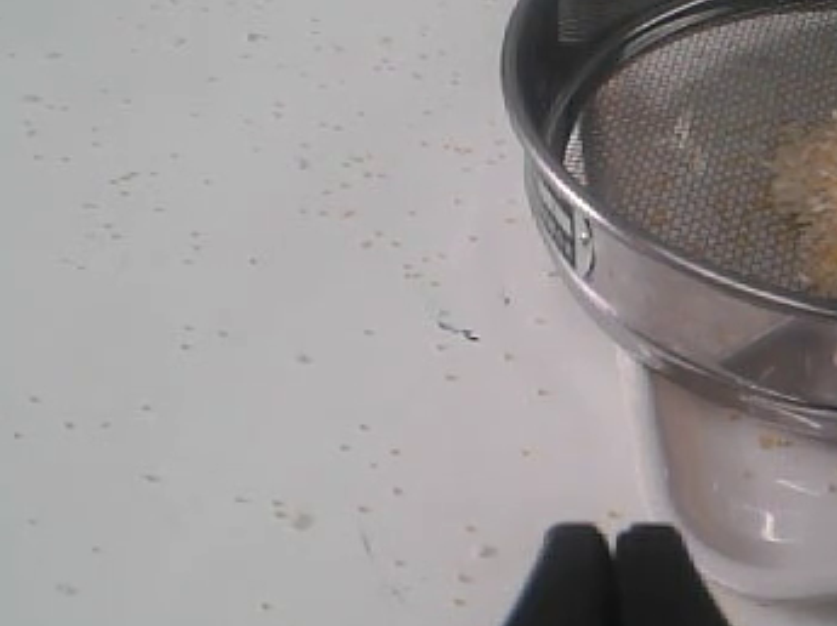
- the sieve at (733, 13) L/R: right
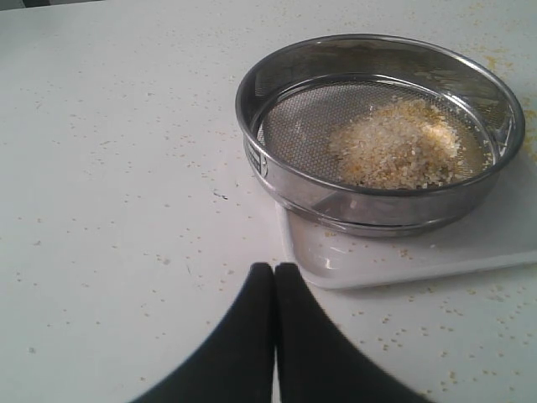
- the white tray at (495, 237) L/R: right
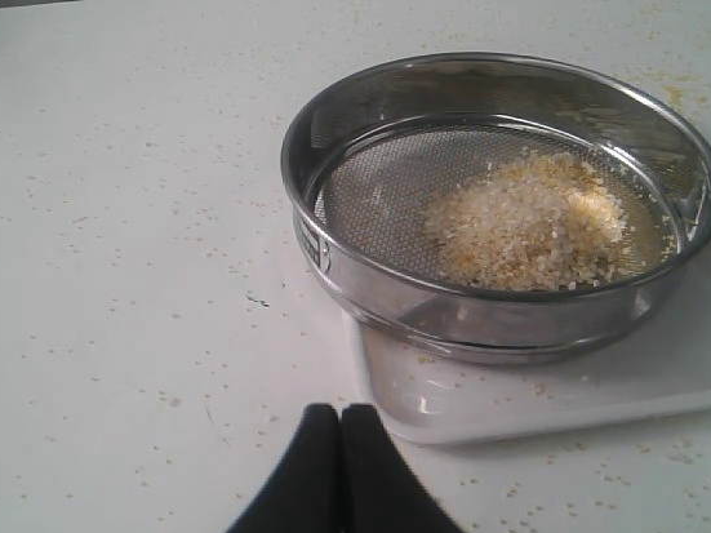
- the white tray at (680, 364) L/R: right
